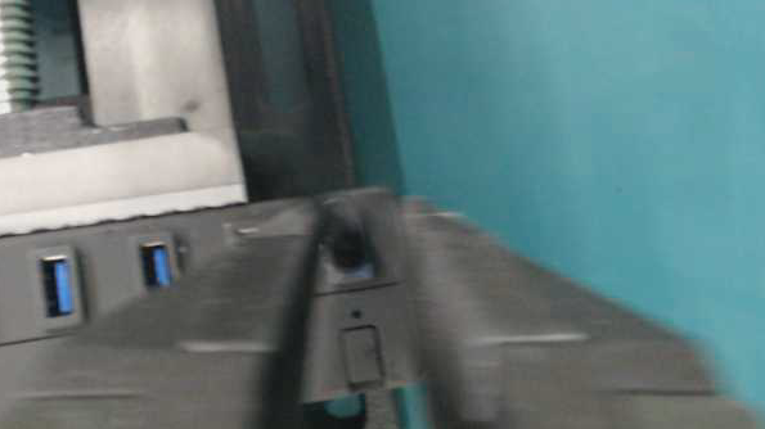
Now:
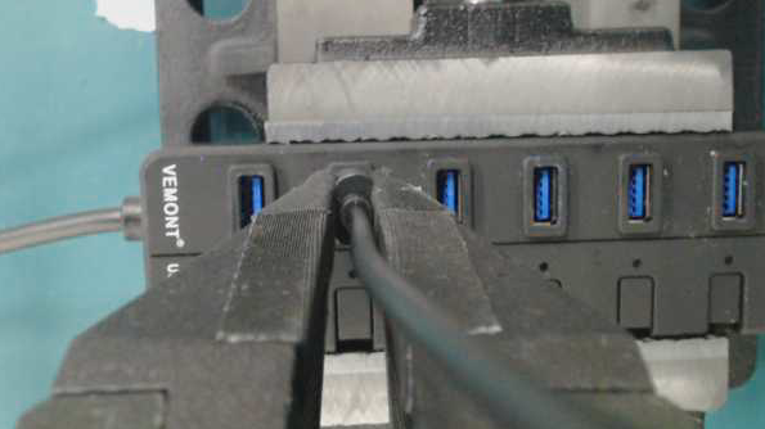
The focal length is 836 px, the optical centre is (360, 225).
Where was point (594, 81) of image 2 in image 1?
[99, 171]
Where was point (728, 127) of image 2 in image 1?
[243, 199]
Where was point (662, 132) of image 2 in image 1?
[177, 212]
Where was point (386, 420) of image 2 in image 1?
out of view
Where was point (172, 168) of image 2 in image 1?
out of view
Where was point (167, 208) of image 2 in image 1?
out of view
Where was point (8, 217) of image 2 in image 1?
out of view
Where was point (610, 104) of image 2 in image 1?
[118, 191]
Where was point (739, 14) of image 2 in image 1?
[321, 109]
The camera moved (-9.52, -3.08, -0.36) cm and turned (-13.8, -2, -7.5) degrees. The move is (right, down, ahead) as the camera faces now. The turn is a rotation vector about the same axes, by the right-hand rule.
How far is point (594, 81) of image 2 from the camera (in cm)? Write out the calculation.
In image 1: (99, 171)
Lens distortion: small
Corrected for the turn = (99, 171) rotated by (13.8, 2, 7.5) degrees = (142, -70)
Disparity in x = 142 - 594 = -452 px
Pixels from centre = 142 - 360 = -218 px
Depth = (focal length × move right - pixels from centre × move ahead) / disparity = (836 × (-9.52) - (-218) × (-0.36)) / (-452) = (-7958.72 - 78.48) / (-452) = -8037.2 / (-452) = 17.8 cm
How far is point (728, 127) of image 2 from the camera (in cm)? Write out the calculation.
In image 1: (243, 199)
Lens distortion: small
Corrected for the turn = (243, 199) rotated by (13.8, 2, 7.5) degrees = (287, -21)
Disparity in x = 287 - 728 = -441 px
Pixels from centre = 287 - 360 = -73 px
Depth = (focal length × move right - pixels from centre × move ahead) / disparity = (836 × (-9.52) - (-73) × (-0.36)) / (-441) = (-7958.72 - 26.28) / (-441) = -7985 / (-441) = 18.1 cm
